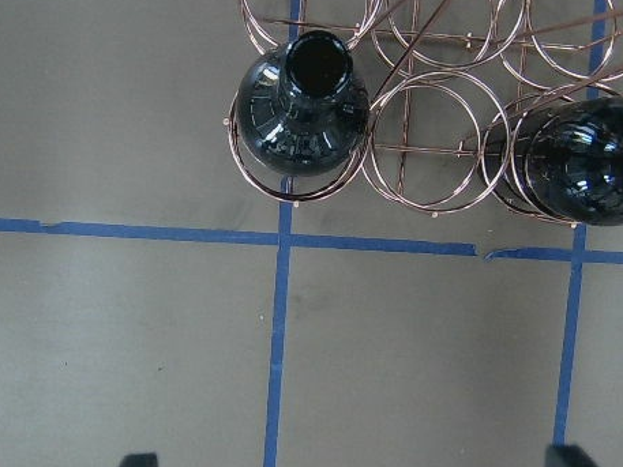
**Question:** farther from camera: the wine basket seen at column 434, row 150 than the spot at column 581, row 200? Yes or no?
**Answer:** yes

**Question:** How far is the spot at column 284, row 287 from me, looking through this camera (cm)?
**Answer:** approx. 50.2 cm

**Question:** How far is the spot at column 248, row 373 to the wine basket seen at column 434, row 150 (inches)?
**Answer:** approx. 9.1 in

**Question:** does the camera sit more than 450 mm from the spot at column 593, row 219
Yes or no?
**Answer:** no

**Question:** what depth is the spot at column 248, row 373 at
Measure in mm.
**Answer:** approx. 508 mm

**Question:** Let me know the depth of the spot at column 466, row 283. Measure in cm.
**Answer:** approx. 50.9 cm

